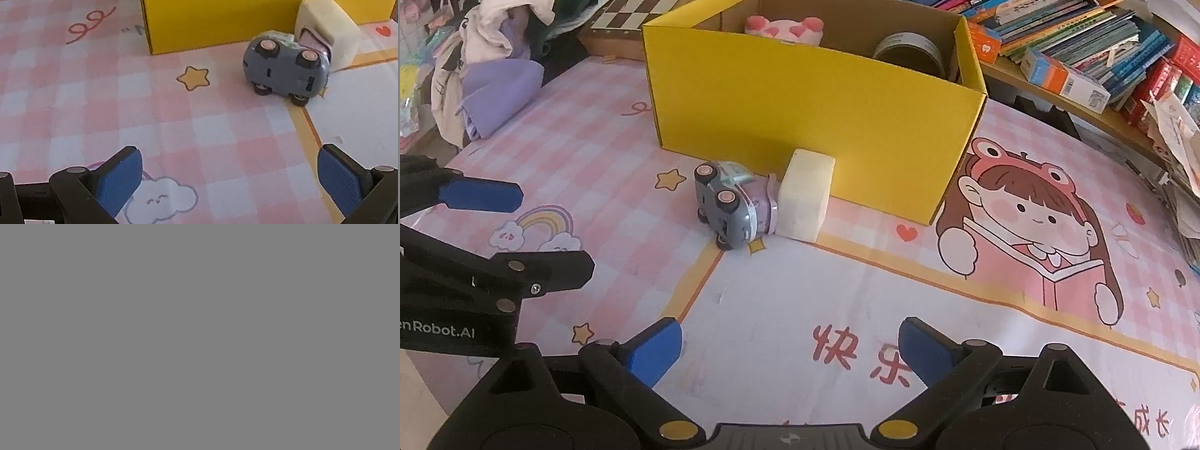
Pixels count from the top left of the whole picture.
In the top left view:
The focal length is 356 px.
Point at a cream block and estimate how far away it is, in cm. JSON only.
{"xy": [327, 26], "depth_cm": 26.3}
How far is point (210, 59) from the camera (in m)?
0.291
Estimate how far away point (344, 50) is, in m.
0.267
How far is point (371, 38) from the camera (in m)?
0.317
